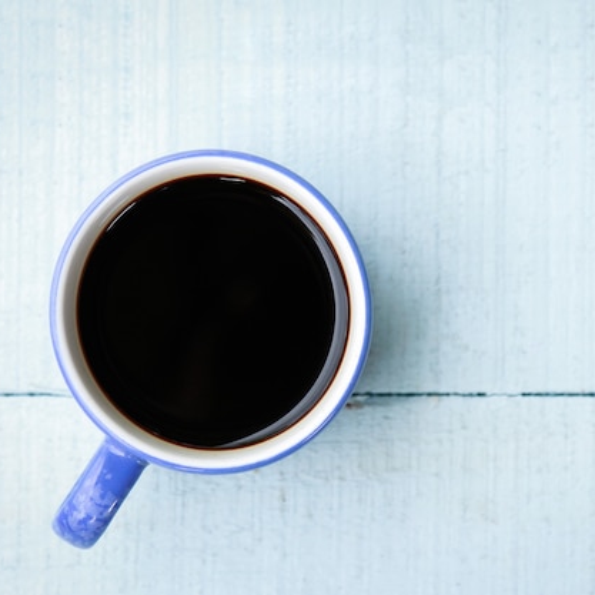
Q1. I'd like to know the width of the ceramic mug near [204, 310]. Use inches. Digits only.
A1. 3.4

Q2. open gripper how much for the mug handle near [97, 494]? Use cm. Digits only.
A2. 1.3

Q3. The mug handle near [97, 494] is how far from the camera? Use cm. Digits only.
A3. 38.0

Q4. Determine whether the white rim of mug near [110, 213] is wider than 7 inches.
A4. No

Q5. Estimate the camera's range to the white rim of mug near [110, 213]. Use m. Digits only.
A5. 0.372

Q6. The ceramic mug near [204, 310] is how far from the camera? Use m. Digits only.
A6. 0.397

